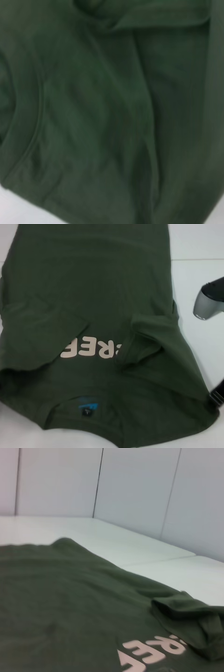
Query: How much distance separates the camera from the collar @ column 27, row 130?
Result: From the viewpoint of this photo, the collar @ column 27, row 130 is 24.5 centimeters away.
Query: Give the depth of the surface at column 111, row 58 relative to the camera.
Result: In this image, the depth of the surface at column 111, row 58 is roughly 23.3 centimeters.
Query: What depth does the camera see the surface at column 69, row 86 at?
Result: The surface at column 69, row 86 sits 24.0 centimeters from the camera.
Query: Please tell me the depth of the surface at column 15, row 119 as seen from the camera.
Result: The surface at column 15, row 119 has a depth from the camera of 24.6 centimeters.
